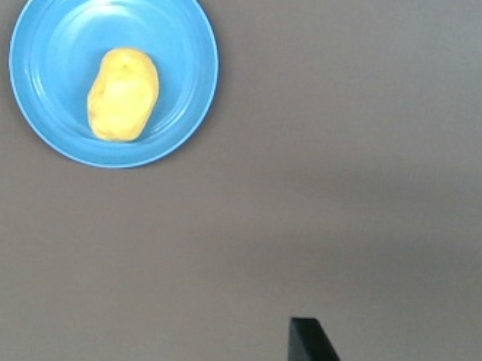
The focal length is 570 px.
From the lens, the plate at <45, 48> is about 54.2 centimetres away.
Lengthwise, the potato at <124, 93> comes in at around 8.9 centimetres.
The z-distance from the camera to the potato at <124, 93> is 51.0 centimetres.
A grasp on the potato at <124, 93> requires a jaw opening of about 5.8 centimetres.
